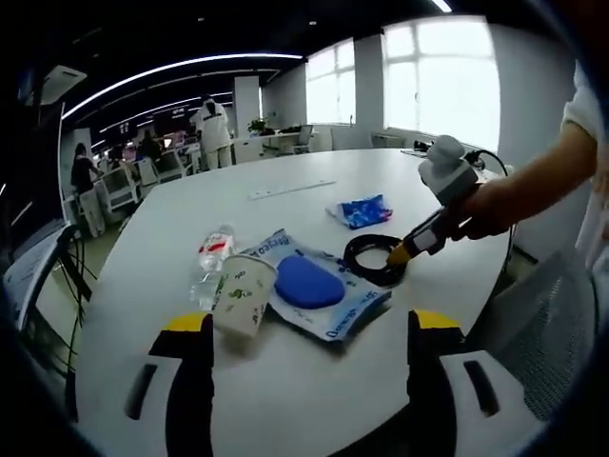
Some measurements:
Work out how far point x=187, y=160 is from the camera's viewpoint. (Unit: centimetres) 260.6 centimetres.
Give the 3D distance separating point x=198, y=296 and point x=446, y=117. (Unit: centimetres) 279.7 centimetres.
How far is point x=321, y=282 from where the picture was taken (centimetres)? 26.3 centimetres.
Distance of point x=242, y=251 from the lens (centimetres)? 31.5 centimetres.
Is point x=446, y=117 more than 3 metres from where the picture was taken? No.
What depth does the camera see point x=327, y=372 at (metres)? 0.161 metres.
